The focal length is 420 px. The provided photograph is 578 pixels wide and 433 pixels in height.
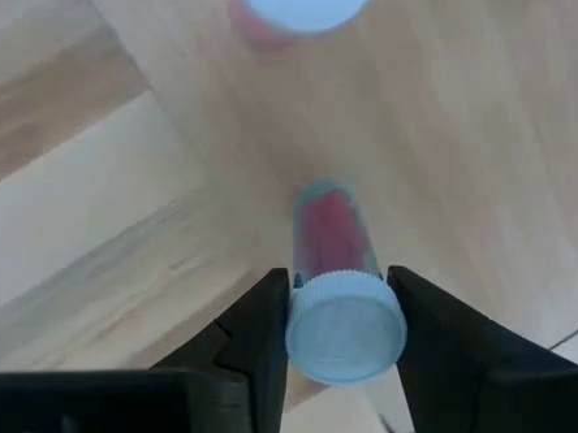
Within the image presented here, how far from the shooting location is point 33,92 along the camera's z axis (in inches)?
6.51

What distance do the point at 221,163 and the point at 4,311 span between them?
0.430 ft

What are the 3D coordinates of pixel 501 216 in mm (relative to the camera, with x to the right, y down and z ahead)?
(83, 0, 163)

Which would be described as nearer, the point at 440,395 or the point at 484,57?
the point at 440,395

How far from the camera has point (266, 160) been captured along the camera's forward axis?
14.3 centimetres

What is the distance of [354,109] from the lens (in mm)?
142

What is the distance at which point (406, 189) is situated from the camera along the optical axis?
0.504ft

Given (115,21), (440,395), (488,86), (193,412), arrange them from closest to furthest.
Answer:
(193,412) → (440,395) → (115,21) → (488,86)

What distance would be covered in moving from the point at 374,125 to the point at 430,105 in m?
0.02

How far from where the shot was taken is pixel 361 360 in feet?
0.28

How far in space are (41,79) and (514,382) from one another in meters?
0.18

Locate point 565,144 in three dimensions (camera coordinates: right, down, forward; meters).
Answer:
(0.106, -0.027, 0.158)

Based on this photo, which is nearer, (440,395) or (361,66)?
(440,395)

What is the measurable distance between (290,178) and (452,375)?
3.61 inches

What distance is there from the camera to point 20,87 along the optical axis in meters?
0.16

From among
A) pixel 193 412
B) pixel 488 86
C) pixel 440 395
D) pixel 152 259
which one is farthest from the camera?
pixel 152 259

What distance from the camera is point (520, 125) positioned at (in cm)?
15.2

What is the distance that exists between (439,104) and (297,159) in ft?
0.17

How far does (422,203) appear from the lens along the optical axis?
156 mm

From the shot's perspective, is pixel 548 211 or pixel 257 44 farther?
pixel 548 211

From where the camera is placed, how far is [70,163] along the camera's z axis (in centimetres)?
17.5

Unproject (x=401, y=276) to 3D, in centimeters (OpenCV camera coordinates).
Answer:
(2.6, 1.4, 9.7)

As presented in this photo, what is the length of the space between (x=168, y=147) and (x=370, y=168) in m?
0.09
